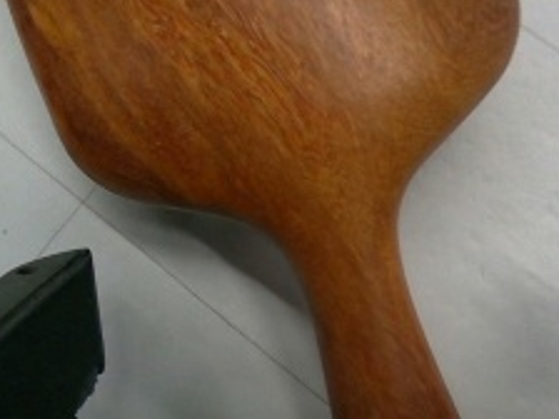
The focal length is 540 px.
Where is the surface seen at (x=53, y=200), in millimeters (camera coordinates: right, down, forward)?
(-51, -2, 127)

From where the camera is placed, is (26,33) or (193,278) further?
(193,278)

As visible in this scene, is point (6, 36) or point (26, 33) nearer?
point (26, 33)

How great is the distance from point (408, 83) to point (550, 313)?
6.3 centimetres

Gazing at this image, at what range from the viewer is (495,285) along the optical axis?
0.12 meters

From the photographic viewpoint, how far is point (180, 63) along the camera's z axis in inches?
3.33

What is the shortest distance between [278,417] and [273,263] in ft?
0.11

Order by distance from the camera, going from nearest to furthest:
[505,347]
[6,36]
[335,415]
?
[335,415] < [505,347] < [6,36]

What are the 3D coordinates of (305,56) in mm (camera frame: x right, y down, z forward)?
(4, -23, 83)

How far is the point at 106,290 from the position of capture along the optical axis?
122 millimetres

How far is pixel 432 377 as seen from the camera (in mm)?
83

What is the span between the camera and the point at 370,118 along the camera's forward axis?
8.4 cm

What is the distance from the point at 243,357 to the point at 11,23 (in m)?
0.10

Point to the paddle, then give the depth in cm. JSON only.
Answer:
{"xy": [273, 81], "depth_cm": 8.3}

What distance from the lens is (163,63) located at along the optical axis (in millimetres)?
85

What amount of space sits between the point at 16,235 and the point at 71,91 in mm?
51

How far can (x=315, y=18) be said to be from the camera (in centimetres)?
8.3

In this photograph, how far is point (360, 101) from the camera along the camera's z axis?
84 millimetres

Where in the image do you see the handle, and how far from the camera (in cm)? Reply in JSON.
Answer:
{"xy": [385, 365], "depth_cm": 8.4}
